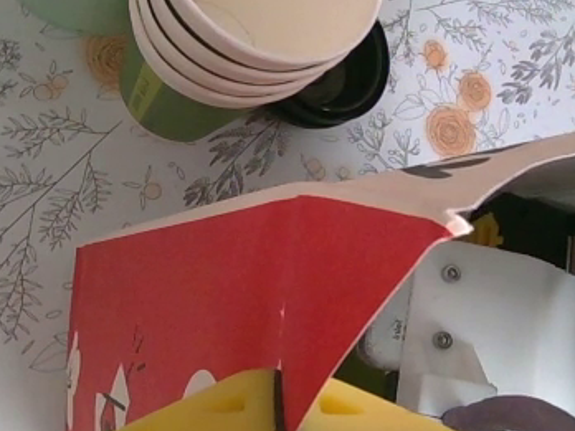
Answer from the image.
The photo shows the red paper bag seen at column 217, row 301, relative to the loose black lid, on the left.
Looking at the image, the loose black lid is positioned relative to the red paper bag seen at column 217, row 301 in this vertical direction: up.
In distance from the camera, the loose black lid compared with the red paper bag seen at column 217, row 301 is farther.
